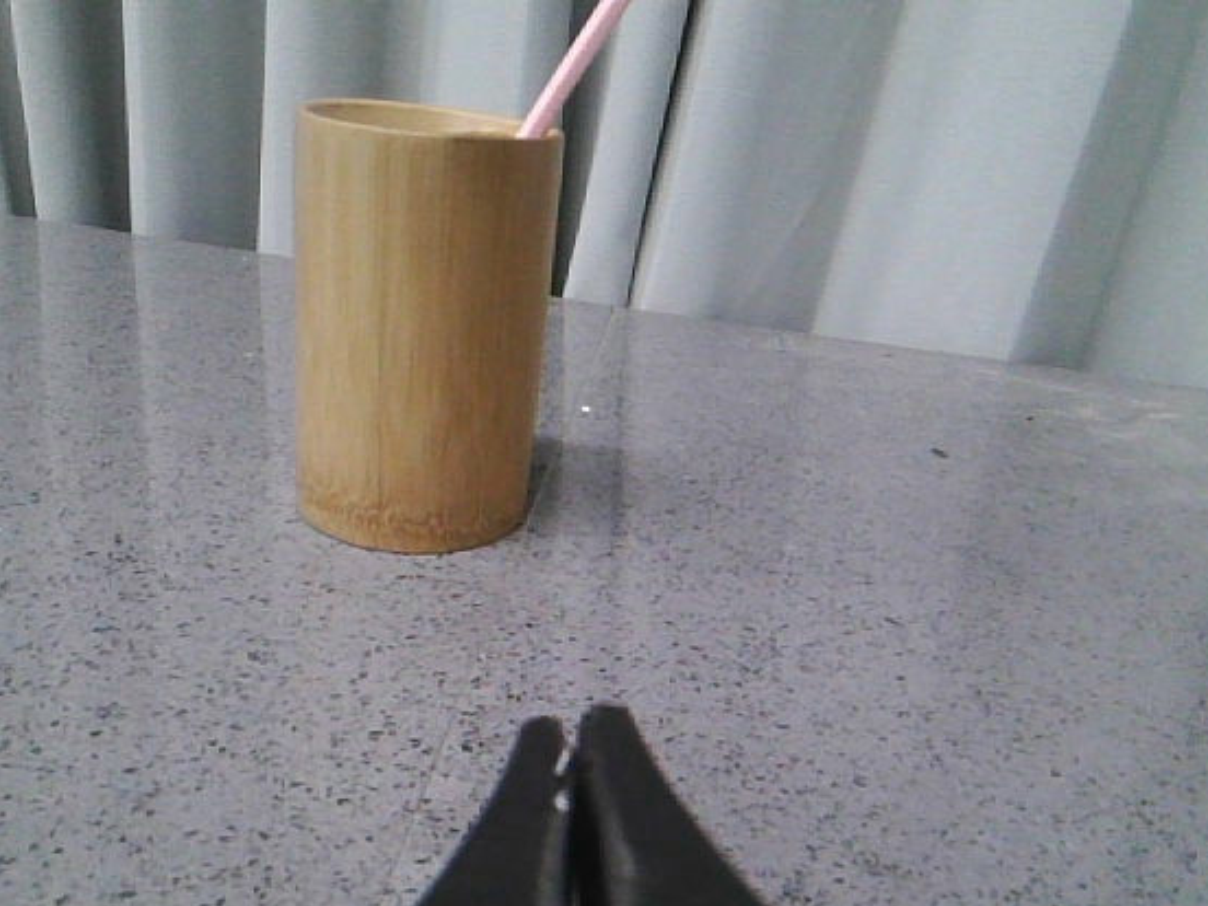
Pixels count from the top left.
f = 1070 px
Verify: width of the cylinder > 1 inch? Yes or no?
Yes
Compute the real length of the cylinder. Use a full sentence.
End to end, the cylinder spans about 5.8 inches.
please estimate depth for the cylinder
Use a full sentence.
From the viewpoint of this photo, the cylinder is 12.2 inches away.
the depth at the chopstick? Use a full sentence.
Measured from the camera, the chopstick is 13.3 inches away.
